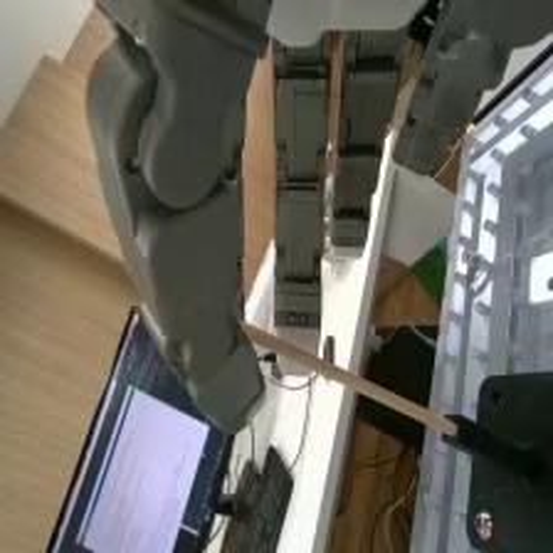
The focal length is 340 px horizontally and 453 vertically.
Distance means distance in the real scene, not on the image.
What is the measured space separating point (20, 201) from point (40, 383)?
0.92 m

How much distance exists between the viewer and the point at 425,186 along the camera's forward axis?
2.247ft

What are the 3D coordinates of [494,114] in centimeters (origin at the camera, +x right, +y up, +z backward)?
(18.1, 10.2, -28.2)

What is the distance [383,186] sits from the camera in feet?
2.07

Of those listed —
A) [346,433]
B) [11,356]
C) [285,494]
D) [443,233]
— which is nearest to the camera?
[346,433]

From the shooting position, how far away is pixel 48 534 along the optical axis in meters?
2.10

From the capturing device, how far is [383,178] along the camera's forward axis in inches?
25.19

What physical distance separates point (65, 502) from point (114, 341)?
69.19 inches

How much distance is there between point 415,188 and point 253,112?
252.5 cm

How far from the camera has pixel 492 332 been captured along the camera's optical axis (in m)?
0.23

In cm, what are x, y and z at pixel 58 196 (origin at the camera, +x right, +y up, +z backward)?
(-152.4, 40.8, -230.3)

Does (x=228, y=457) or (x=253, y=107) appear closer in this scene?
(x=228, y=457)

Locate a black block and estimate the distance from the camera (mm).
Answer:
[517,433], 172 mm

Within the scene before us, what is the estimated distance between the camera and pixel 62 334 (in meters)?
2.30

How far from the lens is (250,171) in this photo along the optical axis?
2.79 m

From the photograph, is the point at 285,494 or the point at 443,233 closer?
the point at 285,494

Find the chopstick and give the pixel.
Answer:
(369, 391)

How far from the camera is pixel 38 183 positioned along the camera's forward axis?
227.6cm

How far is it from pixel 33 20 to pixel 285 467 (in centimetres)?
300.7
